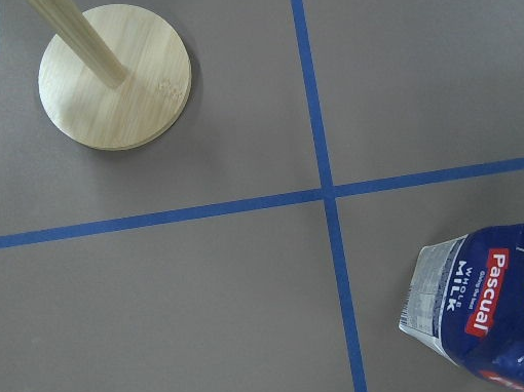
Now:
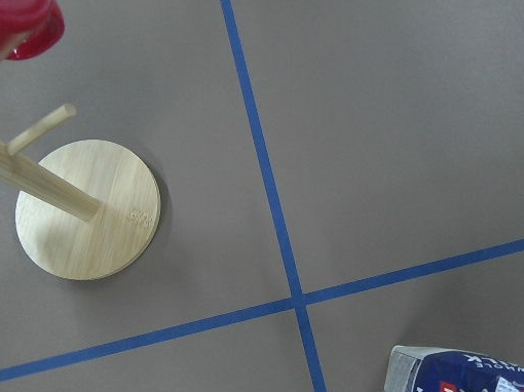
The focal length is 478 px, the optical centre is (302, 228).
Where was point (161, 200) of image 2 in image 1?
[192, 76]
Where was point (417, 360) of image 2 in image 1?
[458, 241]
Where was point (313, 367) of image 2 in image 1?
[338, 261]
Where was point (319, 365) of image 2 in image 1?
[344, 259]
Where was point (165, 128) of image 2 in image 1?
[202, 1]
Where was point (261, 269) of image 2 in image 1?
[292, 156]
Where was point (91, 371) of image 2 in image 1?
[108, 244]
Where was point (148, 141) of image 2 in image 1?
[183, 12]
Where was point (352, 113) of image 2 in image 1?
[403, 2]
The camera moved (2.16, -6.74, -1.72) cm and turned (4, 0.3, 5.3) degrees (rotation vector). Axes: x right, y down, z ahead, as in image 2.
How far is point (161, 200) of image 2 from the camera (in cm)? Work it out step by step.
In image 1: (192, 76)
Lens distortion: small
Corrected for the turn = (192, 76) rotated by (-4, -0.3, -5.3) degrees = (180, 122)
Disparity in y = 122 − 200 = -78 px
Pixels from centre = 122 − 228 = -106 px
Depth = (focal length × move down − pixels from centre × move ahead) / disparity = (478 × (-6.74) − (-106) × (-1.72)) / (-78) = (-3221.72 − 182.32) / (-78) = -3404.04 / (-78) = 43.6 cm
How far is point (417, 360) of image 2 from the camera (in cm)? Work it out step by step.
In image 1: (458, 241)
Lens distortion: small
Corrected for the turn = (458, 241) rotated by (-4, -0.3, -5.3) degrees = (458, 260)
Disparity in y = 260 − 360 = -100 px
Pixels from centre = 260 − 228 = 32 px
Depth = (focal length × move down − pixels from centre × move ahead) / disparity = (478 × (-6.74) − 32 × (-1.72)) / (-100) = (-3221.72 − (-55.04)) / (-100) = -3166.68 / (-100) = 31.7 cm
